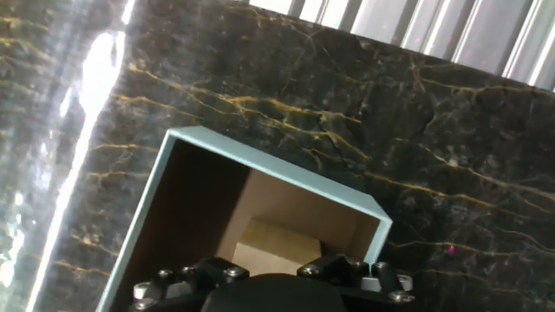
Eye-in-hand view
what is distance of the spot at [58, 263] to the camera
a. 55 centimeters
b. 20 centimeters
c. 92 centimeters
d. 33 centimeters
d
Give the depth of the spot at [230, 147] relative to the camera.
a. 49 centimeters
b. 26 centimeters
b
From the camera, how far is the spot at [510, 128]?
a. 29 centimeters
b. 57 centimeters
a
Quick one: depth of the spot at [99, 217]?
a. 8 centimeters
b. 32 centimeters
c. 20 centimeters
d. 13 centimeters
b
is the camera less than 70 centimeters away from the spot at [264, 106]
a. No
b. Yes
b
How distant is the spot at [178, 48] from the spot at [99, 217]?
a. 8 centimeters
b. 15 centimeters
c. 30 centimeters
b
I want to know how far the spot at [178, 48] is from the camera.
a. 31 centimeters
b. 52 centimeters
a
